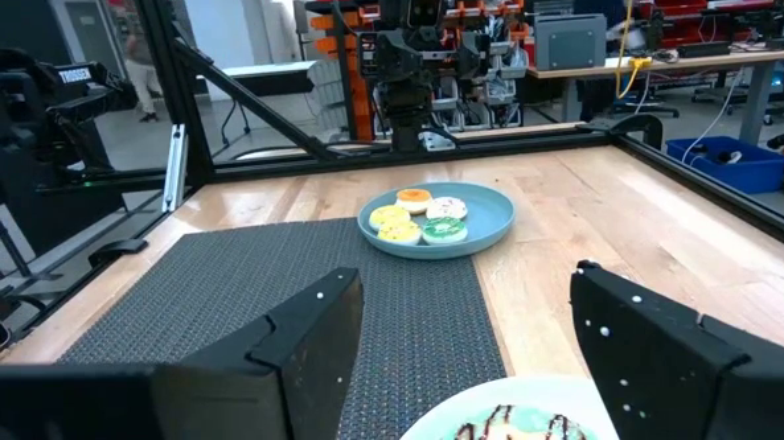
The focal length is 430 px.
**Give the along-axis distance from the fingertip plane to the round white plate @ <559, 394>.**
9.8 centimeters.

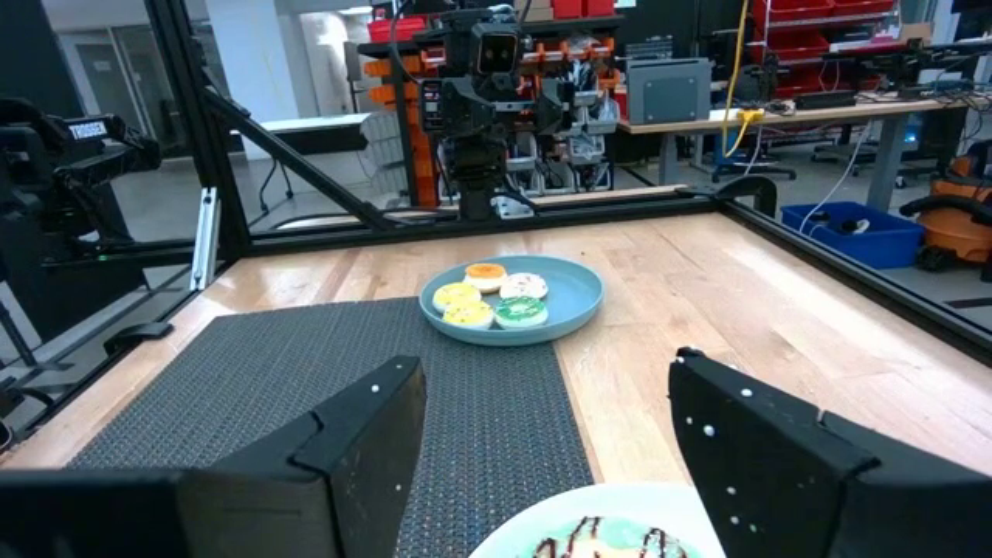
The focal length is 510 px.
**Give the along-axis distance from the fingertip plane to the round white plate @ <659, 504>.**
9.9 centimeters.

